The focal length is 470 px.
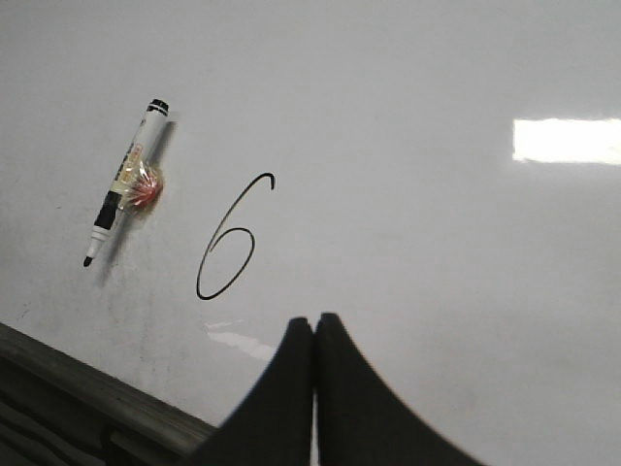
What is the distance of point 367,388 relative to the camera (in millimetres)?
81

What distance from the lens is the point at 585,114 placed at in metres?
0.243

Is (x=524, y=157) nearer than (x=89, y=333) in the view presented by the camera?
Yes

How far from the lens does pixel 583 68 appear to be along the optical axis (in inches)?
9.90

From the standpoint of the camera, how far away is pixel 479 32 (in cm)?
28.8

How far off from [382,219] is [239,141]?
0.452 feet

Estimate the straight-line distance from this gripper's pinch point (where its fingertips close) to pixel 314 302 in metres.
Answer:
0.163

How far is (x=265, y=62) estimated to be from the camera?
1.218 ft

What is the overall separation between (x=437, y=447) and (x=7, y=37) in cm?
73.3

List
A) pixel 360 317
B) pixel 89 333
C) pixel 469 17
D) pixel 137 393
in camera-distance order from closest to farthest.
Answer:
pixel 360 317 → pixel 469 17 → pixel 137 393 → pixel 89 333

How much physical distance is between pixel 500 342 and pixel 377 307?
0.064 meters

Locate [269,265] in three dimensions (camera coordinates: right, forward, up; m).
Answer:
(-0.029, 0.303, -0.027)

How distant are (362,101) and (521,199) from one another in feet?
0.400

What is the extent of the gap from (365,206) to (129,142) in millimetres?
245

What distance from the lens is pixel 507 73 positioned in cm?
27.1

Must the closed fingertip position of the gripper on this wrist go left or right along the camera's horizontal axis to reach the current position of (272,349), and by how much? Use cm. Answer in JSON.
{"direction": "left", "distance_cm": 2.6}

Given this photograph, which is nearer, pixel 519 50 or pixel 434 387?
pixel 434 387

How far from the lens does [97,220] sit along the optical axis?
1.179 ft

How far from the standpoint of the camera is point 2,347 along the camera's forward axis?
40.0 cm

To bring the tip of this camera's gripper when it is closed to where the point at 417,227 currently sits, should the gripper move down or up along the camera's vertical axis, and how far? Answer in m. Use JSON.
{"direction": "up", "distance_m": 0.029}

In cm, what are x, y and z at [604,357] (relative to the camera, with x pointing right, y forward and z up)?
(12.4, 20.6, -5.8)

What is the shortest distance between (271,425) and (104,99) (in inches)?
18.23

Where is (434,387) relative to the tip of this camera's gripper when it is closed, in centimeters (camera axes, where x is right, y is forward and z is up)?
(5.8, 11.7, -4.9)

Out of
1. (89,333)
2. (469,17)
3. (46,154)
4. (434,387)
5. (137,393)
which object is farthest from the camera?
(46,154)

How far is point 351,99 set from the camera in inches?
12.48

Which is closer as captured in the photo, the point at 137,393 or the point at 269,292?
the point at 269,292

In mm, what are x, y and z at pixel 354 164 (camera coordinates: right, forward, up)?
(25, 298, 37)
